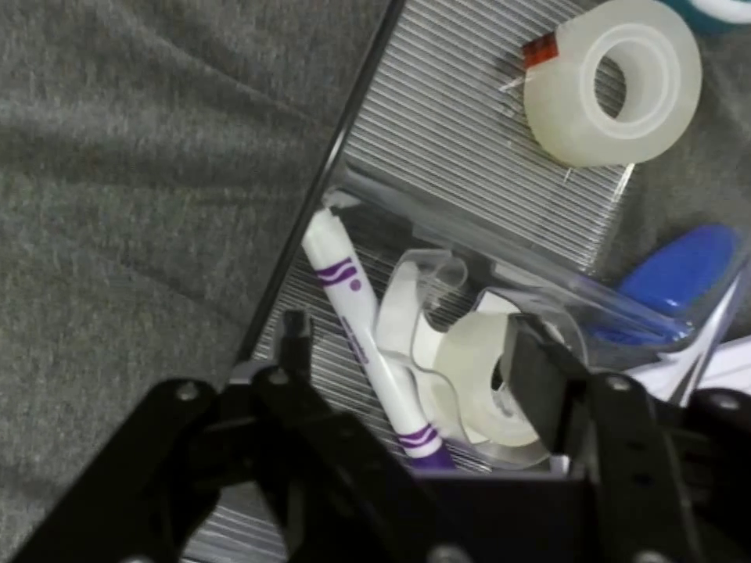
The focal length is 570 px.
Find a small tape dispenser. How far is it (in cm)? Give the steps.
Location: (451, 356)
Opposite edges: (438, 430), (507, 288)
Apparent size = sqrt((507 - 438)**2 + (430 - 288)**2) = 158 px
Real size ~ 5.8 cm
Distance from the camera = focal length * real size / apparent size = 570 * 5.8 / 158 = 20.9 cm
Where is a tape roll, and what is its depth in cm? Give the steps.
Location: (632, 32)
Opposite edges: (525, 85), (701, 79)
Apparent size = sqrt((701 - 525)**2 + (85 - 79)**2) = 176 px
Real size ~ 6.2 cm
Distance from the camera = focal length * real size / apparent size = 570 * 6.2 / 176 = 20.1 cm
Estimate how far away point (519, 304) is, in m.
0.21
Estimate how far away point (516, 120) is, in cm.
21.4
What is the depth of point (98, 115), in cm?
19.3
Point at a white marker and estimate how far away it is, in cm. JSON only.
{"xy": [329, 249], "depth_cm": 20.1}
